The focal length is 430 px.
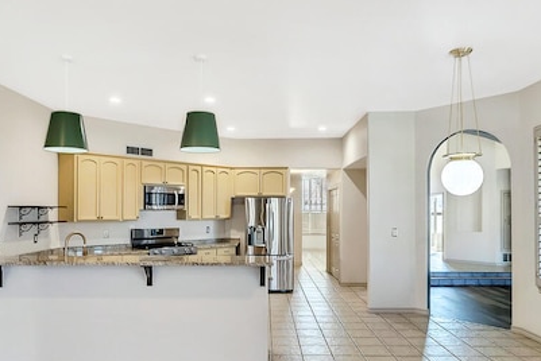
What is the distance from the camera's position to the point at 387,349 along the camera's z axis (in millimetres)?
4177

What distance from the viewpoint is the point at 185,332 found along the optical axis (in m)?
3.48

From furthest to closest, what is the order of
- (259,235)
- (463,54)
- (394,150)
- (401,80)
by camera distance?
(259,235), (394,150), (401,80), (463,54)

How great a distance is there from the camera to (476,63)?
13.7 ft

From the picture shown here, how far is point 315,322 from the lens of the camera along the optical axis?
17.0 ft

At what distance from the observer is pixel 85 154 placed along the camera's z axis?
18.0 ft

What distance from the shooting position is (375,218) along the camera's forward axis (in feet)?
19.0

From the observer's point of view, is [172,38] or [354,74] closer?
[172,38]

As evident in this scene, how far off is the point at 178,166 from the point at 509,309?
5.26 m

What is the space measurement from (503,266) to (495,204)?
4.20 feet

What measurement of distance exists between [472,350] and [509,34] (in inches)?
114

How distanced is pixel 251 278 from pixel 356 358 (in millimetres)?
1323

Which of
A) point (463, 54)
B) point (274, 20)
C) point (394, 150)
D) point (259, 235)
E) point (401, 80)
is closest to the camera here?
point (274, 20)

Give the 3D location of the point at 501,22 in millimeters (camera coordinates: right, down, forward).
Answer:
(1632, -1111, 3277)

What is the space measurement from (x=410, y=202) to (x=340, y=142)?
238 centimetres

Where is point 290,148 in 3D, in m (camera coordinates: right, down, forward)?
(0.35, -0.54, 7.78)

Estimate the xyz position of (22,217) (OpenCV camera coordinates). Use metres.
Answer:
(-2.80, 0.42, 4.64)

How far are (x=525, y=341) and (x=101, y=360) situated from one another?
4276mm

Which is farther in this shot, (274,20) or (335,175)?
(335,175)

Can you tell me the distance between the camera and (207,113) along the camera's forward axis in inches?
144

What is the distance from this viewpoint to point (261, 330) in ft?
11.5

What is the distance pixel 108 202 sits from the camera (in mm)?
5707
